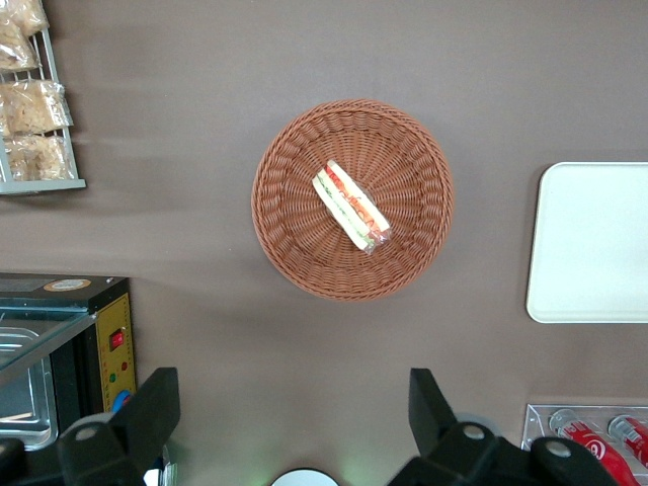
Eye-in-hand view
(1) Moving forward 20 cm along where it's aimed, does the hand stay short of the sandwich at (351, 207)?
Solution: Yes
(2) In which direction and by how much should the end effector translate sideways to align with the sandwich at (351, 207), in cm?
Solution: Right: 5 cm
